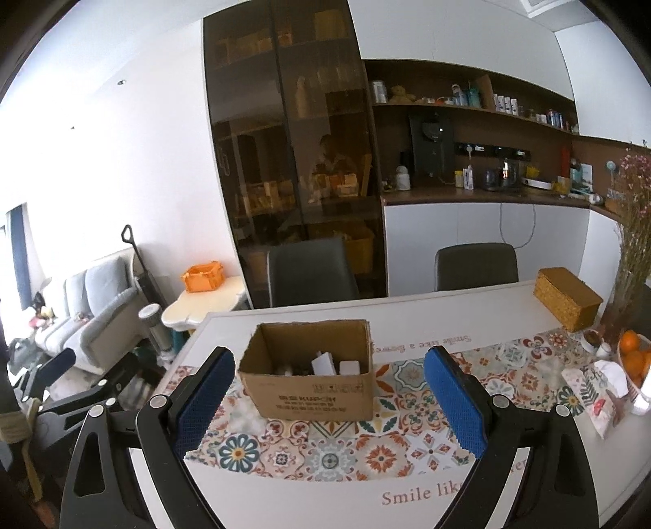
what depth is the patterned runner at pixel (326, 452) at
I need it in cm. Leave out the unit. 38.4
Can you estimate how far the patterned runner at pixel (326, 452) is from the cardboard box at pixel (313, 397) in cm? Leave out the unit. 11.7
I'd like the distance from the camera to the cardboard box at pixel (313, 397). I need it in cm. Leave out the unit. 40.2
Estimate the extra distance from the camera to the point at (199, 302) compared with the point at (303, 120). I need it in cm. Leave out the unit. 44.0
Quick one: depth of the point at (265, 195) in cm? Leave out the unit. 128.6
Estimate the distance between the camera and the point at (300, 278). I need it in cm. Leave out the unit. 114.2
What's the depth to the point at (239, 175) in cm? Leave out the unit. 122.3
